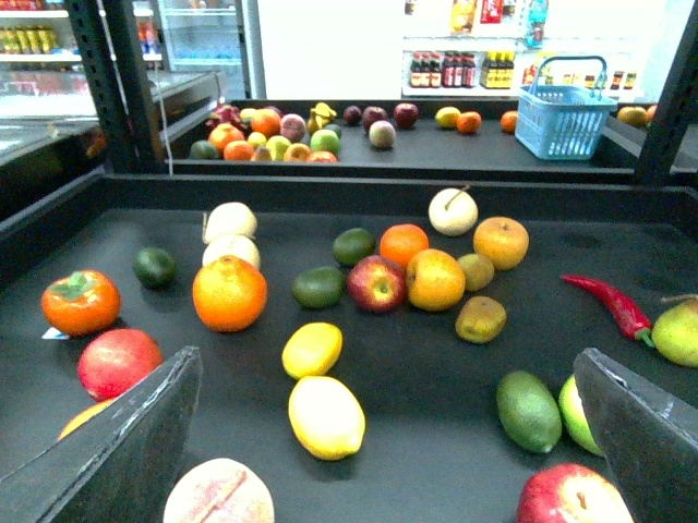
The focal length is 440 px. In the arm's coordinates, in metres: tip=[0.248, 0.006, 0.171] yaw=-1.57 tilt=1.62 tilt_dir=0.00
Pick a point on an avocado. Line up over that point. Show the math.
Avocado: pixel (529, 410)
Spot straight below the gripper: below the image
Offset right in the image ≈ 0.168 m
Offset up in the image ≈ 0.247 m
Image right, in the arm's axes = (cos(yaw), sin(yaw)) = (cos(-1.57), sin(-1.57)) = (0.001, -1.000)
Image up, in the arm's axes = (-sin(yaw), cos(yaw)) = (1.000, 0.001)
Move = offset right · image right + offset up · image up = 0.168 · (0.001, -1.000) + 0.247 · (1.000, 0.001) = (0.247, -0.168) m
Target = tip + move = (0.248, 0.006) + (0.247, -0.168) = (0.495, -0.162) m
Distance to move = √(0.247² + (-0.168)²) = 0.299 m
Lined up already (within 0.02 m)? 0.299 ≥ 0.02, so no
